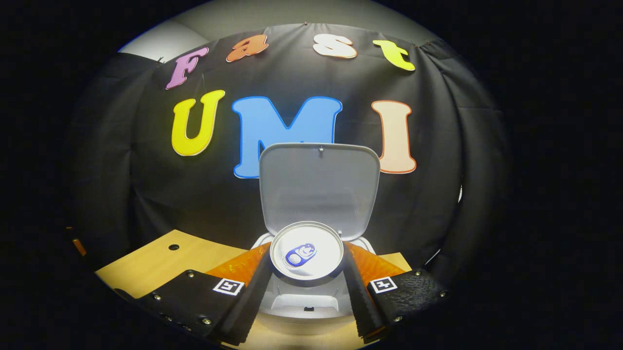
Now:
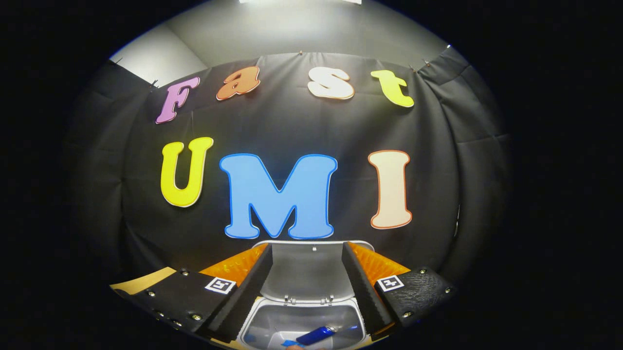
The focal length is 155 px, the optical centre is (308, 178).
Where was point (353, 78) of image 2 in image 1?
[355, 43]
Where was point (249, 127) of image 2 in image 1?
[260, 79]
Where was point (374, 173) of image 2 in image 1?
[378, 118]
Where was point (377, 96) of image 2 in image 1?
[379, 59]
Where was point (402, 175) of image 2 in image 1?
[404, 123]
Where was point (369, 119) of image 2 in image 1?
[371, 74]
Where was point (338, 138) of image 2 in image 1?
[342, 87]
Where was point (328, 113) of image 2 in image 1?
[333, 67]
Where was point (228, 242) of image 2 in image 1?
[235, 185]
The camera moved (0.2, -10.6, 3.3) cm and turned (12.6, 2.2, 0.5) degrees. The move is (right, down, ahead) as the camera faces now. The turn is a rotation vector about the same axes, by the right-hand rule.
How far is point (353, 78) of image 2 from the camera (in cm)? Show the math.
Same point in image 1: (355, 43)
Lens distortion: too large to triangulate
Depth: about 50.0 cm
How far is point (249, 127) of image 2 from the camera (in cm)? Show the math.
Same point in image 1: (260, 79)
Lens distortion: too large to triangulate
Depth: about 45.8 cm
